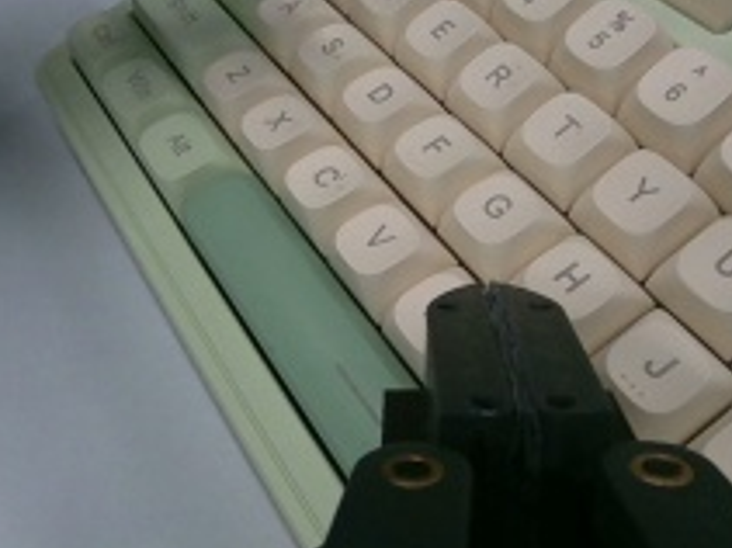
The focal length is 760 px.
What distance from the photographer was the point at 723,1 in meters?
0.135

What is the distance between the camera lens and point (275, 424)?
12.6 centimetres

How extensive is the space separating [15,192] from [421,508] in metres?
0.181

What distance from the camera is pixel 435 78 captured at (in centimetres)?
15.1

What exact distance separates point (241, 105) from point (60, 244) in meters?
0.066

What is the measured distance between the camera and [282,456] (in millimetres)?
123

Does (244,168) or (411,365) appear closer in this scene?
(411,365)

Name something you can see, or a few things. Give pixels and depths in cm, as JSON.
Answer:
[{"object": "keyboard", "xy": [657, 143], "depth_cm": 12.6}]

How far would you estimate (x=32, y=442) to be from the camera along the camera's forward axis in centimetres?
16.4

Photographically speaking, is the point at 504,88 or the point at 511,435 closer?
the point at 511,435

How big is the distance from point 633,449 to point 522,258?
56 millimetres

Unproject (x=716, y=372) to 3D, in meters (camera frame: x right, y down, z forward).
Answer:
(0.050, 0.014, 0.103)

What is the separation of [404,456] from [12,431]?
0.127 metres

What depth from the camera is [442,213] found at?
133 millimetres

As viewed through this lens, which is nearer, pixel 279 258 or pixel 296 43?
pixel 279 258

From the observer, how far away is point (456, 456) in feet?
0.228

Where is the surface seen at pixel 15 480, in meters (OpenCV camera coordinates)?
(-0.072, 0.043, 0.160)

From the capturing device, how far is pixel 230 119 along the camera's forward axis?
0.161 metres
